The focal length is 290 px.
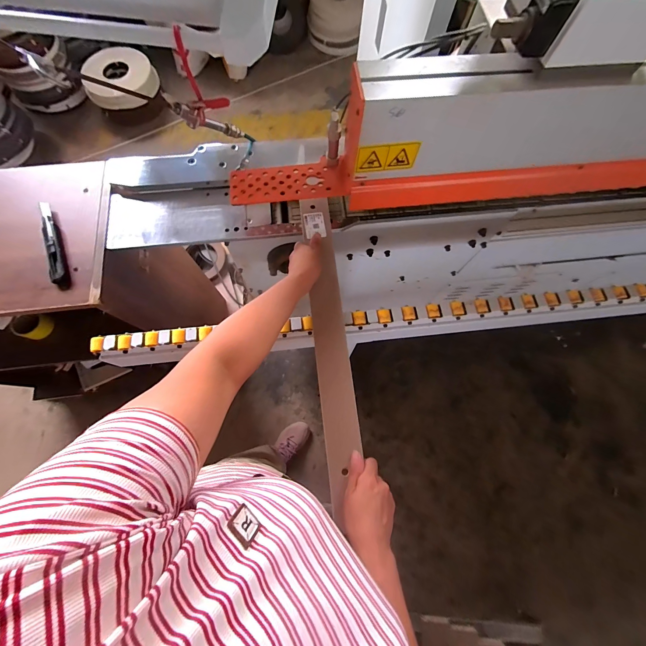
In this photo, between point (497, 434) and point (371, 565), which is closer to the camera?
point (371, 565)

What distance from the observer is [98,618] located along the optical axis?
146 mm

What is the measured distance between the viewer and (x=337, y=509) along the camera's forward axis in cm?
45.6

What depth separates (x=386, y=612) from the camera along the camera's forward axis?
0.909 ft

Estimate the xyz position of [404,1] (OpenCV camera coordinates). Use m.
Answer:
(0.236, -0.926, 0.846)

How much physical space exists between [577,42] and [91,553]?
708 mm

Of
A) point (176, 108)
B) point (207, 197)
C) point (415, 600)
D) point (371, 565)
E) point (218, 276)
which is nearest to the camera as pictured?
point (371, 565)

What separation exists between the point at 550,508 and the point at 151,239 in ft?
6.422

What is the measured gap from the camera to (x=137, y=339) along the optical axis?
22.02 inches

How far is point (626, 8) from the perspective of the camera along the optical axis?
0.356m

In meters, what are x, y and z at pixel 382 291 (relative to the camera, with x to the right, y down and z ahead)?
(0.217, -0.114, 1.071)

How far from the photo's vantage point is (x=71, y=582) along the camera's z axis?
0.473ft

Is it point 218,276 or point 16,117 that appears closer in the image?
point 218,276

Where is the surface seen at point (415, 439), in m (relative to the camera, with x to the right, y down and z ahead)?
(0.446, 0.565, 1.421)

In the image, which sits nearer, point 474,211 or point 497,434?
point 474,211

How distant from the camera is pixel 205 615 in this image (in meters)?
0.177

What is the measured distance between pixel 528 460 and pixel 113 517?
73.15 inches

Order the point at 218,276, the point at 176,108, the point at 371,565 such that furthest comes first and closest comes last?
the point at 218,276, the point at 176,108, the point at 371,565

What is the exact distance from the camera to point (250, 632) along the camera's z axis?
7.52 inches

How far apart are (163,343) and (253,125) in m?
1.896

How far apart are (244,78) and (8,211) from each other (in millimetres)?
2234

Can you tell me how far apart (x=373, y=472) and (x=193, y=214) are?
2.050 feet

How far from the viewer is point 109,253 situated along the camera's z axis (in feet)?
2.021
